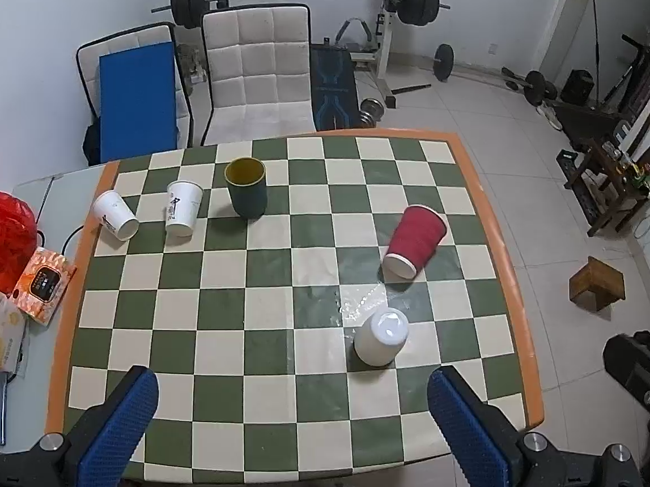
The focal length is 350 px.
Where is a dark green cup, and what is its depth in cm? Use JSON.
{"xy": [249, 186], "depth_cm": 56.0}
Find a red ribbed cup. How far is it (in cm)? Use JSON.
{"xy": [416, 241], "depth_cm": 54.4}
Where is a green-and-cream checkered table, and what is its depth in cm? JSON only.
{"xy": [232, 338], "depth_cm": 54.1}
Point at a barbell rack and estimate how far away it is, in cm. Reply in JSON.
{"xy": [387, 18], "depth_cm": 164.7}
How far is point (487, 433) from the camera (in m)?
0.07
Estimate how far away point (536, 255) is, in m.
1.43
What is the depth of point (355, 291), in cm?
57.8
